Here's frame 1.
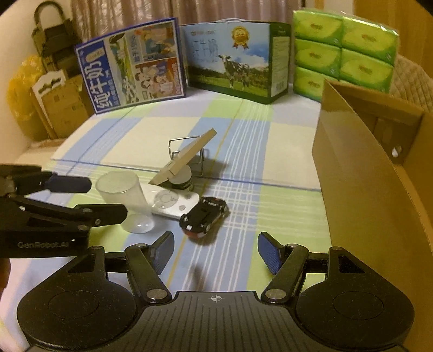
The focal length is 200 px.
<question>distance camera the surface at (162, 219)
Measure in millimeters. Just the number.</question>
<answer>238</answer>
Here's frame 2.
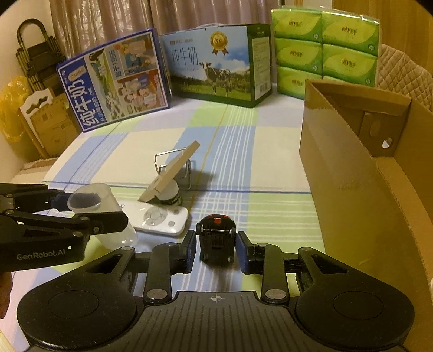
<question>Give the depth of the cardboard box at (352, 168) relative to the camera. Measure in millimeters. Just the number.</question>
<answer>127</answer>
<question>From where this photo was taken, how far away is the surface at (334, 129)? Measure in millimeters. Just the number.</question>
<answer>154</answer>
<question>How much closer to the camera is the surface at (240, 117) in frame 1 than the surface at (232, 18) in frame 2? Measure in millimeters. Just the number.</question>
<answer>557</answer>
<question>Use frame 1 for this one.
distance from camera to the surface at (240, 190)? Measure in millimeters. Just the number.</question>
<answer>262</answer>
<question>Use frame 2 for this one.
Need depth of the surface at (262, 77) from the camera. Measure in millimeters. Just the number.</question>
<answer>419</answer>
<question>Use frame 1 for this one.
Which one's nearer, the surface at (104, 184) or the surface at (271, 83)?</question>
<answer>surface at (104, 184)</answer>
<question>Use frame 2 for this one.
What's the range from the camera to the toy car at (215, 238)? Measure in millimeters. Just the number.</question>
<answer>141</answer>
